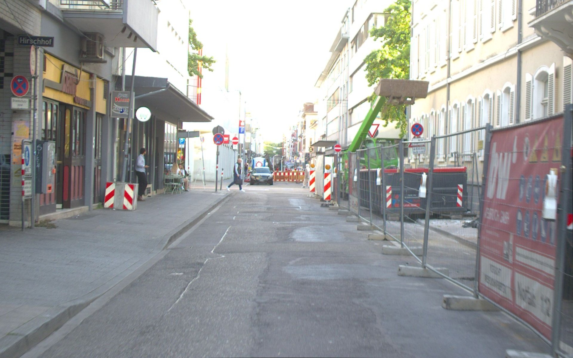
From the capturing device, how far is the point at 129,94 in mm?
29453

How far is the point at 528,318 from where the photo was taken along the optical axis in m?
8.96

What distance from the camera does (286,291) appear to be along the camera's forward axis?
12234 millimetres

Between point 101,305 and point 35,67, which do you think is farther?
point 35,67

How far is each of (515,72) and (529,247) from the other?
22.4 meters

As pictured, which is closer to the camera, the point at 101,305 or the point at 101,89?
the point at 101,305

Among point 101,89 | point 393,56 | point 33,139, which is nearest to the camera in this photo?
point 33,139

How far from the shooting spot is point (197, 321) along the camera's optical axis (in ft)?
31.8

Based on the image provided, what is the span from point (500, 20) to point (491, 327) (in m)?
25.4

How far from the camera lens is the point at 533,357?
7.58 m

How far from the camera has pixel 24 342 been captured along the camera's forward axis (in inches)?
324

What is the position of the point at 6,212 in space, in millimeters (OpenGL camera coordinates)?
(-5563, -729, -20429)

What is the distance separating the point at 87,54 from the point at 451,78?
802 inches

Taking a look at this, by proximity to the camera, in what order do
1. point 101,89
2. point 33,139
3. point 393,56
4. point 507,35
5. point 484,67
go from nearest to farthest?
point 33,139 < point 101,89 < point 507,35 < point 484,67 < point 393,56

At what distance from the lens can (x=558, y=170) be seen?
8.10 meters

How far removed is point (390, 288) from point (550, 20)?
12219 mm

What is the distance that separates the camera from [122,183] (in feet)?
94.4

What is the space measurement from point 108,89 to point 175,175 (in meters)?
15.3

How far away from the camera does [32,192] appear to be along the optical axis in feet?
62.6

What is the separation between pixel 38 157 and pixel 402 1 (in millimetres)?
52555

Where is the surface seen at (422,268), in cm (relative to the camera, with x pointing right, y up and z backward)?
(195, -130, -1451)

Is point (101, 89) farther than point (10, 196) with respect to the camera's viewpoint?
Yes

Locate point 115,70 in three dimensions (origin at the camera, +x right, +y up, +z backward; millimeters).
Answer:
(-4752, 2932, -28791)
